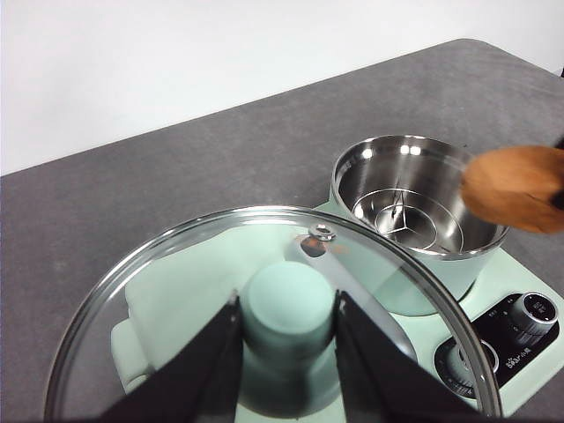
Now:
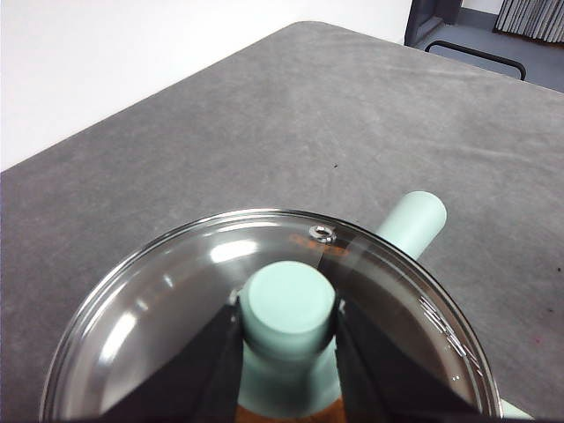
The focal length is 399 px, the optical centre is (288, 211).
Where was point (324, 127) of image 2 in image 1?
[463, 119]
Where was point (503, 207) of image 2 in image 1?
out of view
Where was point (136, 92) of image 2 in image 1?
[332, 70]
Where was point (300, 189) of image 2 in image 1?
hidden
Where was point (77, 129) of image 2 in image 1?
[293, 87]
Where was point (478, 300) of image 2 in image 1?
[544, 247]
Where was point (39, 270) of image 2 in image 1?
[268, 158]
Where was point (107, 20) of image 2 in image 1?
[333, 18]
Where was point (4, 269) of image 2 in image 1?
[250, 153]
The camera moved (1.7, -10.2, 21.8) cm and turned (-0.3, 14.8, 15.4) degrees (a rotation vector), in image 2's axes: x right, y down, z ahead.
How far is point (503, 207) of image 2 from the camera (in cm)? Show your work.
Match in image 1: out of view, so can't triangulate
Estimated depth ≈ 43.1 cm
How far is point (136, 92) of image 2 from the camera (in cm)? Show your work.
Match in image 1: (332, 70)
Lens distortion: small
With the camera's turn undone = (332, 70) rotated by (0.3, -14.8, -15.4) degrees = (189, 72)
Disparity in x = 189 − 136 = 53 px
Pixels from centre = 189 − 288 = -99 px
Depth = (focal length × move right − pixels from centre × move ahead) ÷ disparity = (399 × 1.7 − (-99) × 21.8) ÷ 53 = (678.3 − (-2158.2)) ÷ 53 = 2836.5 ÷ 53 = 53.5 cm
